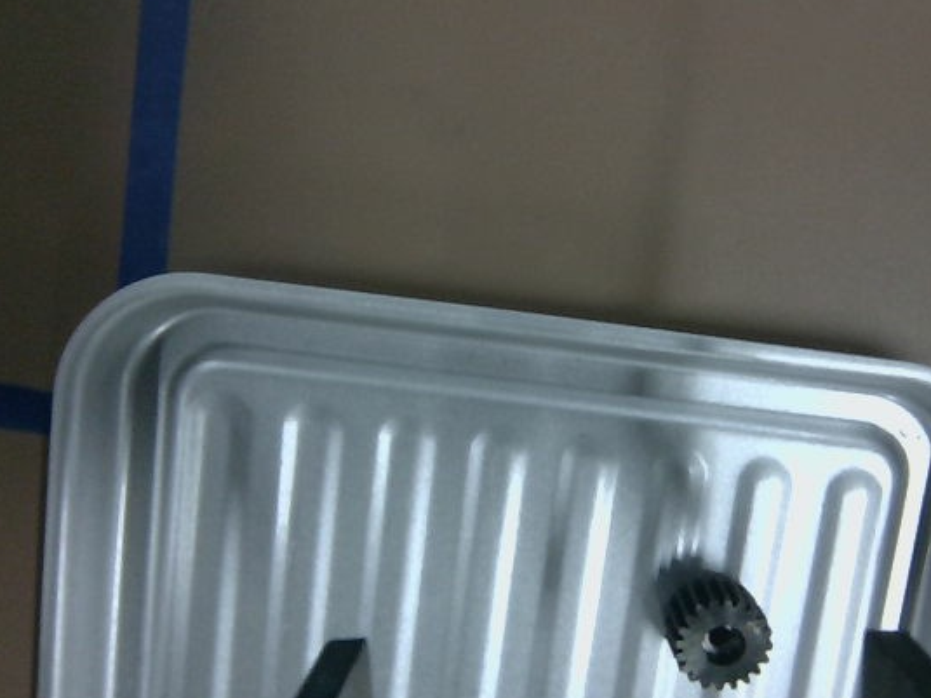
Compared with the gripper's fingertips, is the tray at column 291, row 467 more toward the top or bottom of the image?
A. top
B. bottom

A. top

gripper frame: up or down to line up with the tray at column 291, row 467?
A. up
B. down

A. up

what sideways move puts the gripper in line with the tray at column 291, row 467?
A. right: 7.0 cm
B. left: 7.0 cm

B. left: 7.0 cm

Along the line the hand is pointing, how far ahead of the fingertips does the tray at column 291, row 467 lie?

2.3 cm

